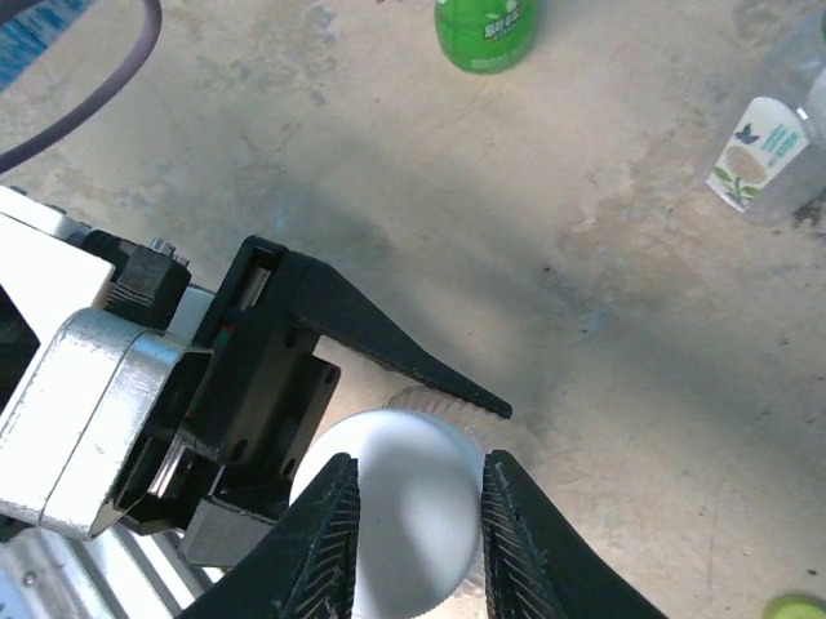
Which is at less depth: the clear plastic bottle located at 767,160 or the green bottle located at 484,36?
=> The clear plastic bottle is closest.
